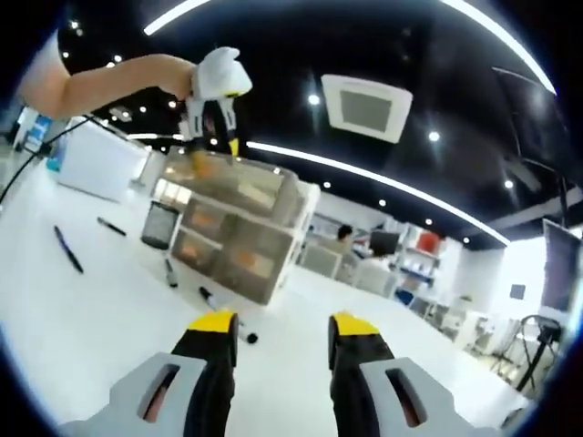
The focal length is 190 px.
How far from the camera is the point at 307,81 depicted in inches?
75.46

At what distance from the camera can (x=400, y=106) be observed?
4.740 ft

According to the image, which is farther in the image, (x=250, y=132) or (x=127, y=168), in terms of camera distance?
(x=250, y=132)

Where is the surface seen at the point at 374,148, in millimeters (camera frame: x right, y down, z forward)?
(1464, -1261, 2763)

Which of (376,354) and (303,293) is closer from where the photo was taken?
(376,354)

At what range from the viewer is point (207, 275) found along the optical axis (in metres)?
0.332

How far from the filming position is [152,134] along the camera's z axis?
15.313 feet

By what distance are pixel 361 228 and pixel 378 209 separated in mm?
727

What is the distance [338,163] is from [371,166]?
64.4 cm

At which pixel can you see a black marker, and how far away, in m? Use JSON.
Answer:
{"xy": [207, 296], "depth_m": 0.257}

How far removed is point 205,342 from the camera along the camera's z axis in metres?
0.069

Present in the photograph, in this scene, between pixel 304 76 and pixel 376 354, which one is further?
pixel 304 76

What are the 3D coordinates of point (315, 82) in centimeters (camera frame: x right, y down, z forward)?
(37.0, -177.2, 189.3)

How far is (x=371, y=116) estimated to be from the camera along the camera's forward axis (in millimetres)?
1823

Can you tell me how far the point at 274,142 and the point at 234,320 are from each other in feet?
13.466

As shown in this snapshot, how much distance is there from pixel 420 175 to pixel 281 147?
2821 mm

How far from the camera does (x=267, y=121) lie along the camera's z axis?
10.166 feet

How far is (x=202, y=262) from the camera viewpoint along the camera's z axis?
0.334 m
